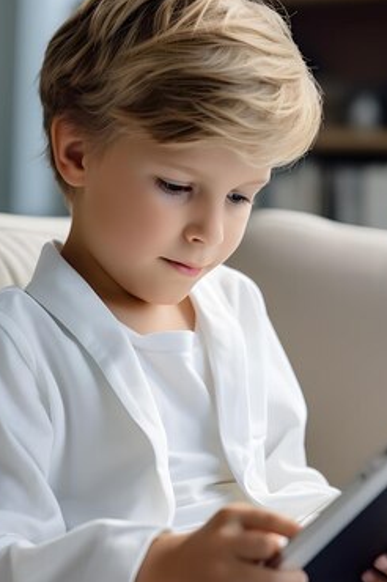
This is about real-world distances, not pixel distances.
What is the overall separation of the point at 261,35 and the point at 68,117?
18 cm

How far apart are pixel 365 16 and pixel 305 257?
1.69 m

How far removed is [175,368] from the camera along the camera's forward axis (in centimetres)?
119

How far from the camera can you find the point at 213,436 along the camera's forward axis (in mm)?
1197

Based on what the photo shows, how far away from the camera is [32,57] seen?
2931mm

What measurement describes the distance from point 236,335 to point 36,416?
0.26 meters

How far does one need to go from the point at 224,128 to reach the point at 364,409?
38 centimetres

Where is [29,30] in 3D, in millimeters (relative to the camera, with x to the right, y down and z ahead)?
(-342, -541, 2915)

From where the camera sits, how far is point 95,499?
1.09 m

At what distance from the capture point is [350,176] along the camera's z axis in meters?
2.85

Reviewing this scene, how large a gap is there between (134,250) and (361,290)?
34 cm

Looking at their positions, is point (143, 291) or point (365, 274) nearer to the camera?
point (143, 291)

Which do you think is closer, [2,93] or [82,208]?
[82,208]

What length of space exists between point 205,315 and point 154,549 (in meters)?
0.35

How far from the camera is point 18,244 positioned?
4.33 ft

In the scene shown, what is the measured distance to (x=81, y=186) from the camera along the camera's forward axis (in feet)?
3.88

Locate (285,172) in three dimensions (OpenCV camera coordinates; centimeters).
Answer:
(19, -25, 293)

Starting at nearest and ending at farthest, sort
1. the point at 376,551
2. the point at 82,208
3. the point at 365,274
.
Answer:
the point at 376,551 < the point at 82,208 < the point at 365,274

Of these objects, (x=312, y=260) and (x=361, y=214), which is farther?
(x=361, y=214)

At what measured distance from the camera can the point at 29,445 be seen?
104 centimetres

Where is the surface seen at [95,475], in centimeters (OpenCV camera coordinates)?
(-8, 15, 109)

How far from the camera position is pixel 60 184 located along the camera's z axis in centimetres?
125

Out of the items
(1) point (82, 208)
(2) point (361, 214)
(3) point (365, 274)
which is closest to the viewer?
(1) point (82, 208)
